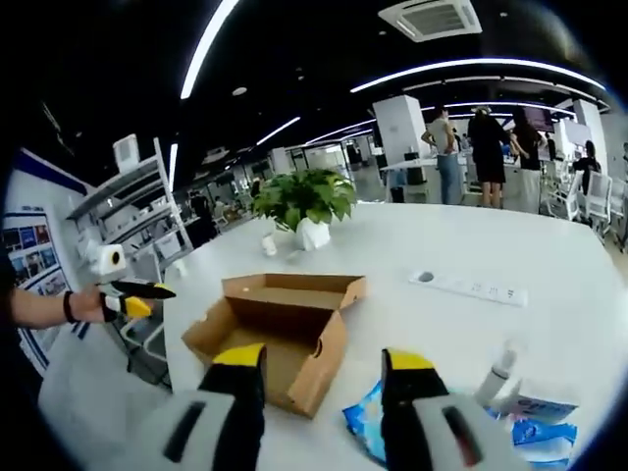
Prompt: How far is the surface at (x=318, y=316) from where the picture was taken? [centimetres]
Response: 32.9

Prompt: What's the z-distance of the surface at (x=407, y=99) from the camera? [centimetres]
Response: 392.1

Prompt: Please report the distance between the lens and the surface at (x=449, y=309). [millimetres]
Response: 334

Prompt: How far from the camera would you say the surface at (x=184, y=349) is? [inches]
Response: 16.2

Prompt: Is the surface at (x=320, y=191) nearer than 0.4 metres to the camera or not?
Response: Nope

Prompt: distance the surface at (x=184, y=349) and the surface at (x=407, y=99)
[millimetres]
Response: 6056

